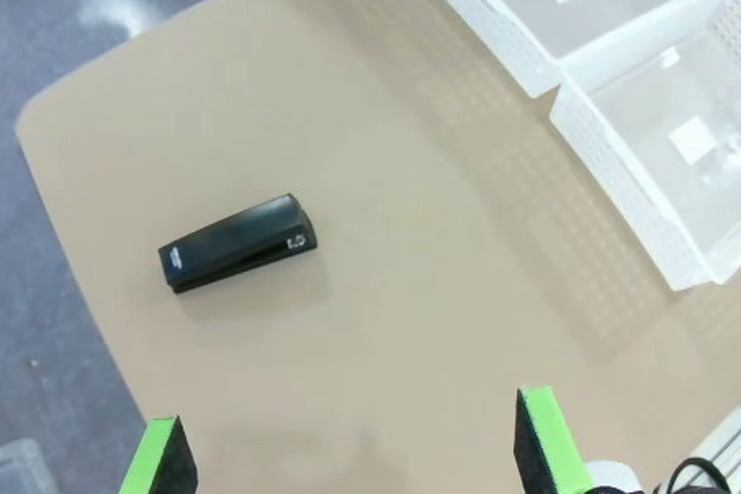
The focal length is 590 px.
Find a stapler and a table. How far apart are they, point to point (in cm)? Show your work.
Stapler: at (238, 244), depth ~ 43.1 cm
Table: at (435, 323), depth ~ 45.0 cm
Difference in the image plane ~ 16.2 cm
Depth difference = 45.0 - 43.1 = 1.9 cm
Distance = sqrt(difference in the image plane**2 + depth difference**2) = sqrt(16.2**2 + 1.9**2) = 16.3 cm
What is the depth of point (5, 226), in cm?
149.4
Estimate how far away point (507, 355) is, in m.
0.439
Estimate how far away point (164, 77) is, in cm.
52.9
